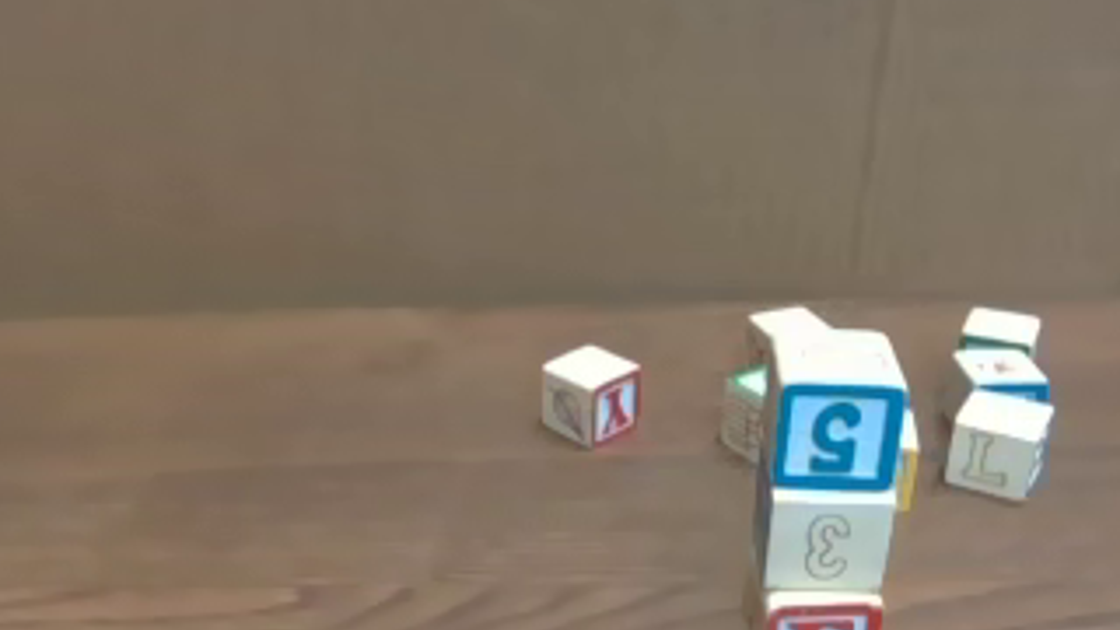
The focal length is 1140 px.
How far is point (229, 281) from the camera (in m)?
0.641
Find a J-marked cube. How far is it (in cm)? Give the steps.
Position in the image: (586, 379)
Endpoints: (591, 348), (591, 446)
Span in pixels = 446 - 348 = 98 px
Actual span ≈ 4.2 cm
Depth = focal length * actual span / span in pixels = 1140 * 4.2 / 98 = 48.9 cm
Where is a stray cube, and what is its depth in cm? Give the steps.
Position in the image: (999, 439)
Endpoints: (987, 490), (1008, 398)
Span in pixels = sqrt((1008 - 987)^2 + (490 - 398)^2) = 94 px
Actual span ≈ 3.6 cm
Depth = focal length * actual span / span in pixels = 1140 * 3.6 / 94 = 43.7 cm
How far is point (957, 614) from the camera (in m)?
0.380
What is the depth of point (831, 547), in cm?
28.7
